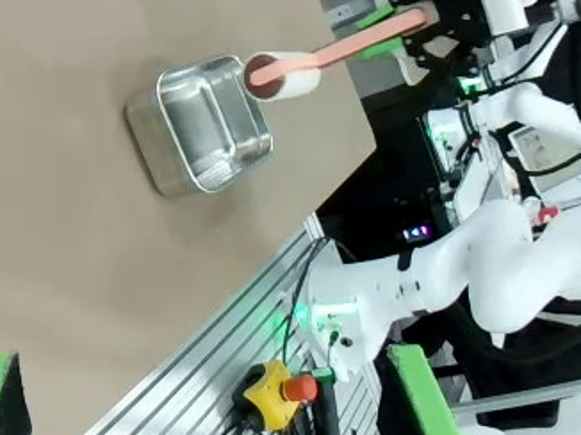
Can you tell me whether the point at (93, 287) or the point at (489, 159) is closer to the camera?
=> the point at (93, 287)
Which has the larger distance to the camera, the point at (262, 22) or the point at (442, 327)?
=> the point at (442, 327)
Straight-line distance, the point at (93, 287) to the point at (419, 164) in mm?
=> approximately 1784 millimeters
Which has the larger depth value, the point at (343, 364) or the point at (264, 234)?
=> the point at (343, 364)
